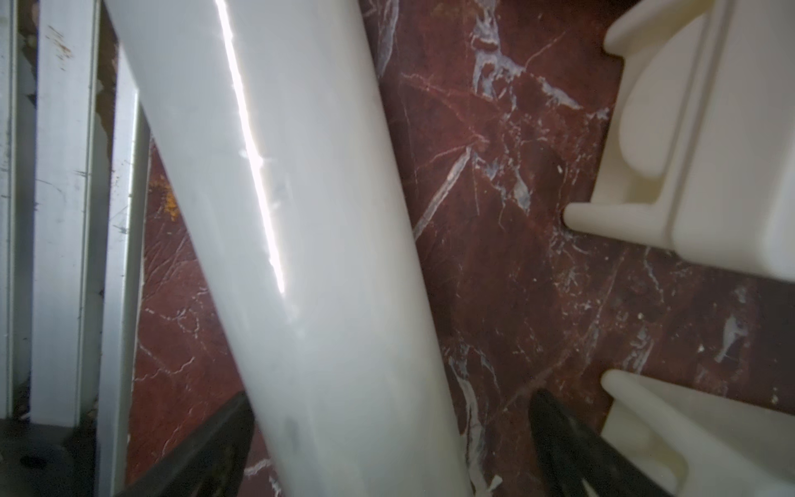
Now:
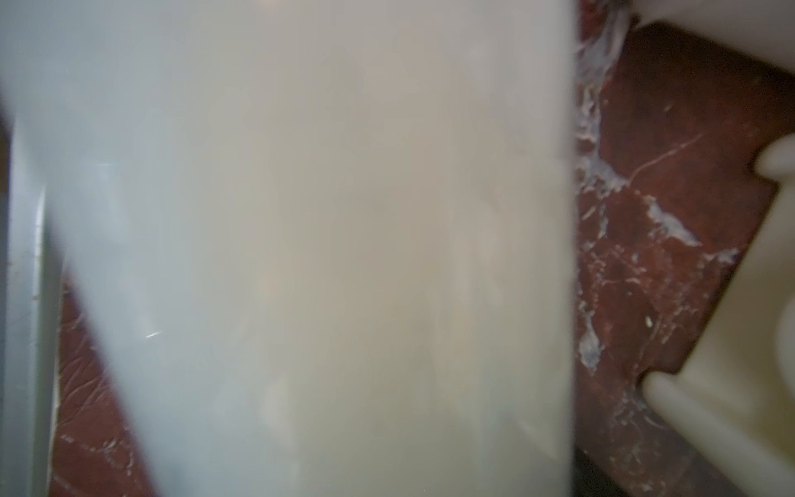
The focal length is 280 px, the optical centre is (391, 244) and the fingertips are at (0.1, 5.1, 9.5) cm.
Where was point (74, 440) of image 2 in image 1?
[155, 312]
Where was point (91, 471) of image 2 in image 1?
[168, 337]
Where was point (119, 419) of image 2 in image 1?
[189, 290]
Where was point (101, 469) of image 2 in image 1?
[175, 335]
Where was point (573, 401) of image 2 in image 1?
[518, 239]
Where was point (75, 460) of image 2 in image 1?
[156, 329]
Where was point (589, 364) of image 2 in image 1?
[524, 206]
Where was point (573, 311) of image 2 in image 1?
[505, 167]
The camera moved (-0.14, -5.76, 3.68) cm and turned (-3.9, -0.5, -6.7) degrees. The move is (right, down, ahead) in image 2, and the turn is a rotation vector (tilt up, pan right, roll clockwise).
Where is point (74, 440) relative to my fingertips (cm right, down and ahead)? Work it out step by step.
Match in image 1: (155, 312)
Lens distortion: small
Corrected for the turn = (155, 312) rotated by (3.9, 0.5, 6.7) degrees = (157, 265)
Disparity in y = 265 - 440 = -175 px
Pixels from centre = 265 - 244 = 21 px
Depth = (focal length × move down - pixels from centre × move ahead) / disparity = (280 × (-5.76) - 21 × 3.68) / (-175) = (-1612.8 - 77.28) / (-175) = -1690.08 / (-175) = 9.7 cm
Right of the camera ≈ -11.0 cm
Down from the camera ≈ 6.4 cm
From the fingertips = (right, down, depth) - fingertips = (-11.0, 6.4, 9.7) - (0.1, 5.1, 9.5) = (-11.1, 1.3, 0.2) cm
Would the fingertips close on that exact spot? no
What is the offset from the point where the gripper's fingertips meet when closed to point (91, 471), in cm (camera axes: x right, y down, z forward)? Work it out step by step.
Match in image 1: (168, 337)
Lens distortion: small
Corrected for the turn = (168, 337) rotated by (3.9, 0.5, 6.7) degrees = (168, 290)
Disparity in y = 290 - 471 = -181 px
Pixels from centre = 290 - 244 = 46 px
Depth = (focal length × move down - pixels from centre × move ahead) / disparity = (280 × (-5.76) - 46 × 3.68) / (-181) = (-1612.8 - 169.28) / (-181) = -1782.08 / (-181) = 9.8 cm
Right of the camera ≈ -10.6 cm
Down from the camera ≈ 7.5 cm
From the fingertips = (right, down, depth) - fingertips = (-10.6, 7.5, 9.8) - (0.1, 5.1, 9.5) = (-10.7, 2.4, 0.3) cm
Would the fingertips close on that exact spot? no
